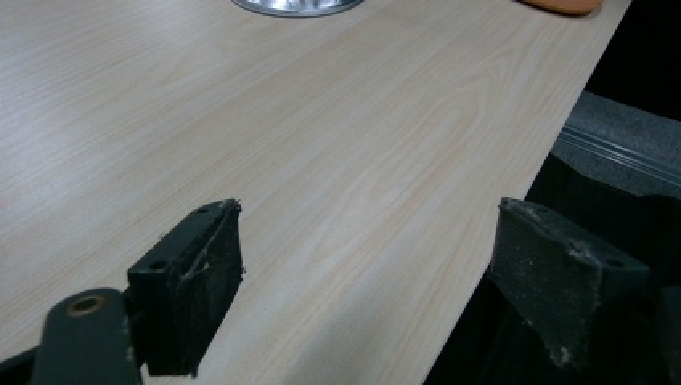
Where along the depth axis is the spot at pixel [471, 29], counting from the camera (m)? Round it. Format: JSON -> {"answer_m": 0.31}
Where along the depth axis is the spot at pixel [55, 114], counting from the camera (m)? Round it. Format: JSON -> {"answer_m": 0.24}
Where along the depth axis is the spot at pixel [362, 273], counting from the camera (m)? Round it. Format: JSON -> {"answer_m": 0.16}
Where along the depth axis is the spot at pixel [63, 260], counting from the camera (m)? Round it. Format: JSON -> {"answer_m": 0.17}
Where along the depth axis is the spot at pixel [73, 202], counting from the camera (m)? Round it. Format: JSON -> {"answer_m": 0.19}
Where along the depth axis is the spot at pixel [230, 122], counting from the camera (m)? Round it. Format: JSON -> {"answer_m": 0.23}
